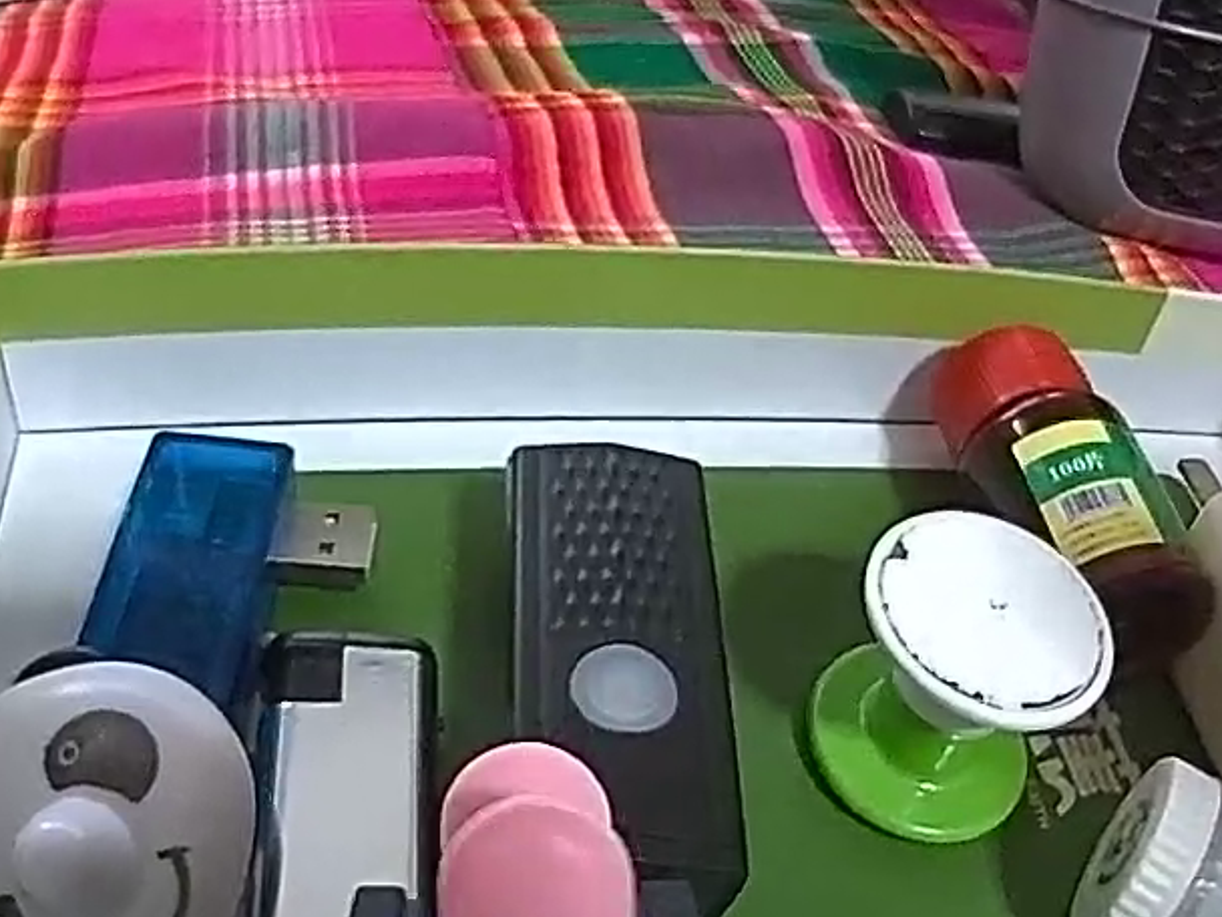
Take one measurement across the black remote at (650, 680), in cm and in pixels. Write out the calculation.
True span ≈ 2.6 cm
Edges: (512, 695), (726, 673)
Span in pixels = √((726 − 512)² + (695 − 673)²) = 215 px
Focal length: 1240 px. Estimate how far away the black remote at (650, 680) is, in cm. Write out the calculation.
Depth = focal length × true span ÷ span in pixels = 1240 × 2.6 ÷ 215 = 15.0 cm
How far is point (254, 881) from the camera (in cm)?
14.1
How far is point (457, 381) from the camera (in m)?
0.198
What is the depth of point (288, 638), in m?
0.162
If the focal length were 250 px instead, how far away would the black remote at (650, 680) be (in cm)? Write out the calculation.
Depth = focal length × true span ÷ span in pixels = 250 × 2.6 ÷ 215 = 3.0 cm
